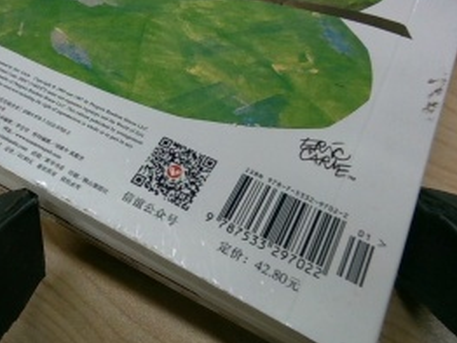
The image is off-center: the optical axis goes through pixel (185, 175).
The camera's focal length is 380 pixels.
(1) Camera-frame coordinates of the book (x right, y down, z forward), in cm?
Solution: 0.5, -1.7, 8.7
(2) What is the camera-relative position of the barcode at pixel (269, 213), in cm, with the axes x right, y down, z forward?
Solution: 1.6, 0.7, 7.4
